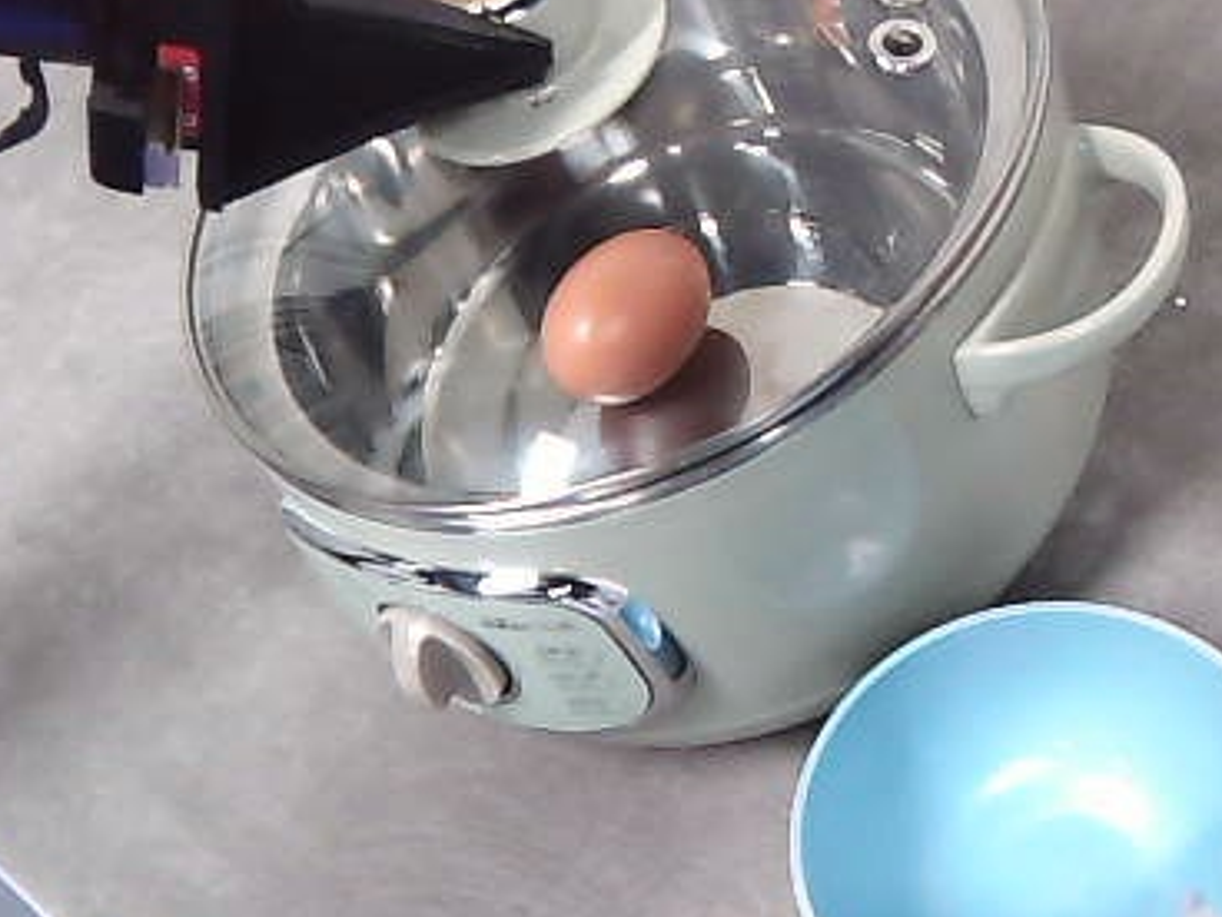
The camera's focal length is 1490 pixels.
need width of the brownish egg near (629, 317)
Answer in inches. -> 1.9
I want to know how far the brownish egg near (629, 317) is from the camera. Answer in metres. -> 0.432
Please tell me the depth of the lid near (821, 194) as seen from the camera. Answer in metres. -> 0.477
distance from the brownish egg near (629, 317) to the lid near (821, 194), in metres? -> 0.090
